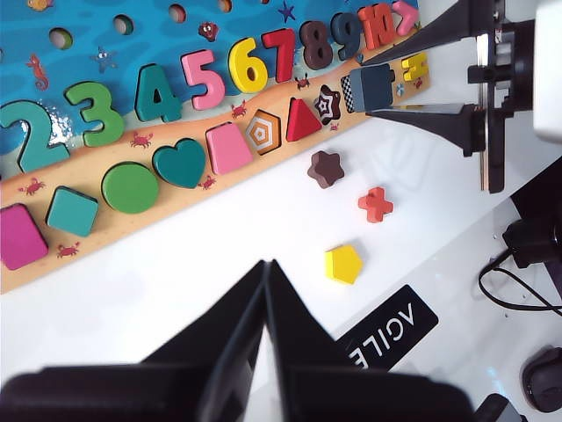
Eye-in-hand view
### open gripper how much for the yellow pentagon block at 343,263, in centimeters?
3.4 cm

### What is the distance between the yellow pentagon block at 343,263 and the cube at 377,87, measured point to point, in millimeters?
140 mm

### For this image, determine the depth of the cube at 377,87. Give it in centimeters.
28.8 cm

